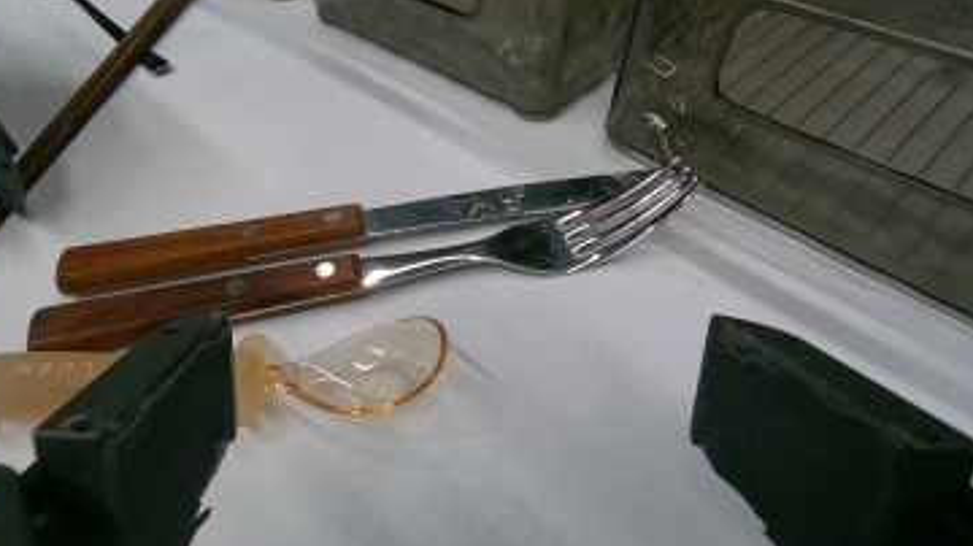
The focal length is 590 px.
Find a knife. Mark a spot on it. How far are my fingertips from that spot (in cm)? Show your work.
Where the fingertips would meet: at (451, 331), depth ~ 11.2 cm
Knife: at (171, 255), depth ~ 18.2 cm
Forward = object depth - fingertip depth = 18.2 - 11.2 = 7.0 cm
Right of the fingertips ~ -8.1 cm
Down from the fingertips ~ -2.0 cm
Distance = sqrt(forward**2 + right**2 + down**2) = sqrt(7.0**2 + (-8.1)**2 + (-2.0)**2) = 10.9 cm
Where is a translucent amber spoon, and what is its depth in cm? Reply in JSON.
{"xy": [379, 368], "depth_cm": 16.0}
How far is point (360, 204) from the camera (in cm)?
20.6
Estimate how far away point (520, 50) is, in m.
0.215
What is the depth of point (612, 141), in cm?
21.6
